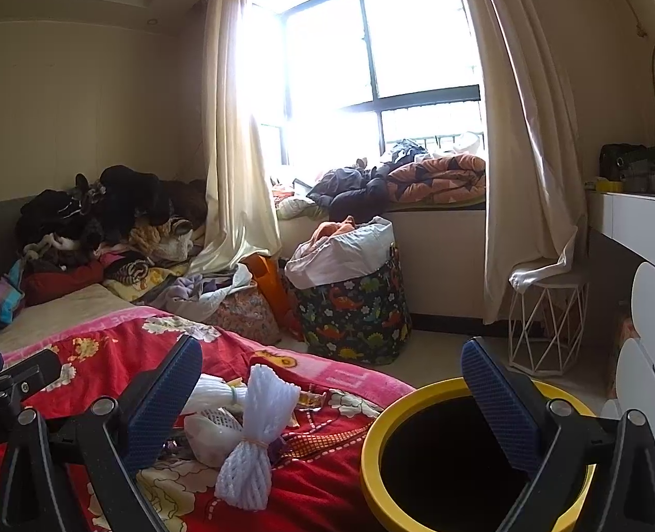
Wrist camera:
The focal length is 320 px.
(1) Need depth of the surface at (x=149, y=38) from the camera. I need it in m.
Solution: Approx. 2.10 m
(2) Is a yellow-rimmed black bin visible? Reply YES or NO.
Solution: YES
